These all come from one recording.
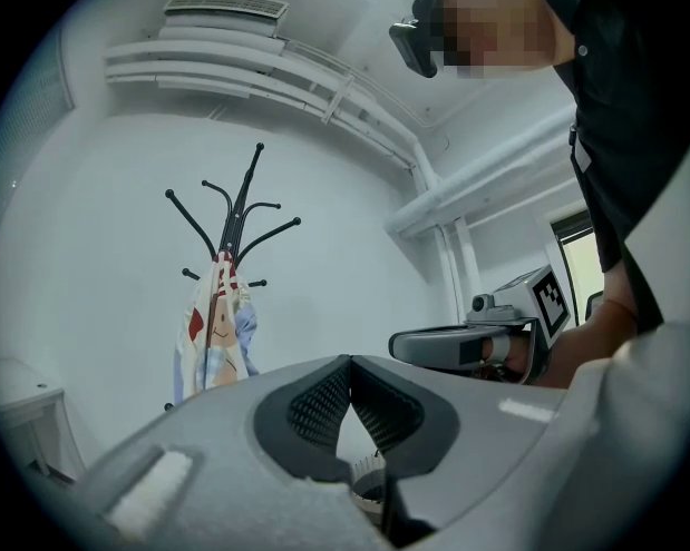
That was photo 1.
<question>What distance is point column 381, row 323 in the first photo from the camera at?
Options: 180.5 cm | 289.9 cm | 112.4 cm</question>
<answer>112.4 cm</answer>
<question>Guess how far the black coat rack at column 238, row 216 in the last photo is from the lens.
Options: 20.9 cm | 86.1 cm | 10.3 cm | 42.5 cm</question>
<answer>42.5 cm</answer>
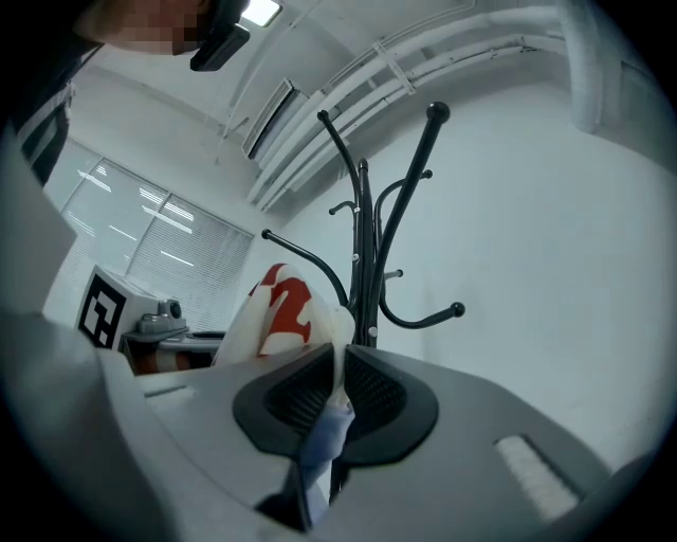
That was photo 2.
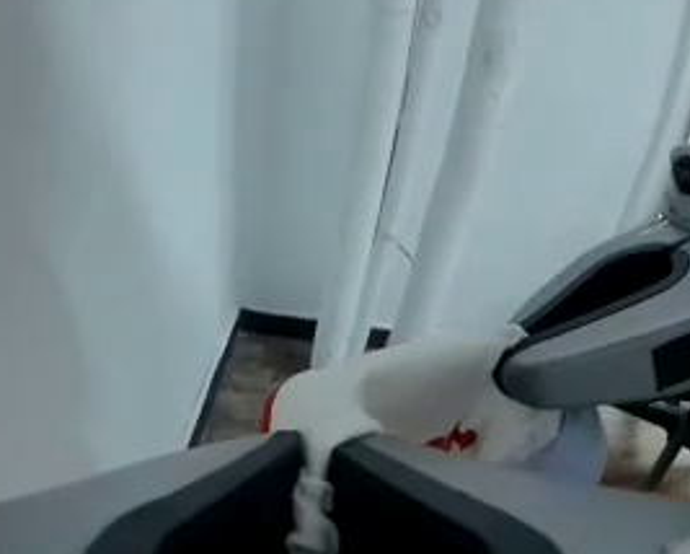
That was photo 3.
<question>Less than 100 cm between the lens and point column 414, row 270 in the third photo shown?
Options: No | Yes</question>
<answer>Yes</answer>
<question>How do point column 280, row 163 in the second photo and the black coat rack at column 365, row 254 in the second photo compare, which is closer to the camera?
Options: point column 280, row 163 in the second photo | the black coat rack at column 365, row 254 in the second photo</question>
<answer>the black coat rack at column 365, row 254 in the second photo</answer>
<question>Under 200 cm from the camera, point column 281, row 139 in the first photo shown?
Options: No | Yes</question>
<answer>Yes</answer>
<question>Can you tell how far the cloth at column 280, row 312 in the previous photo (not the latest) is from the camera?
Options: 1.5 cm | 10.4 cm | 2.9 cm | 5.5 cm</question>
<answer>10.4 cm</answer>
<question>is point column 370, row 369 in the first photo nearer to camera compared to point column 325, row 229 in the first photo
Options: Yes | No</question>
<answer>Yes</answer>
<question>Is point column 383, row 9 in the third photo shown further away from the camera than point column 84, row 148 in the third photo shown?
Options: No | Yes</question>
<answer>Yes</answer>
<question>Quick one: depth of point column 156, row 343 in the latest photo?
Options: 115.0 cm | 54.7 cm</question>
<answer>54.7 cm</answer>
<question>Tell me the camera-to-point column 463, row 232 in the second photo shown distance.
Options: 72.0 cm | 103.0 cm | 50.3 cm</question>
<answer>50.3 cm</answer>
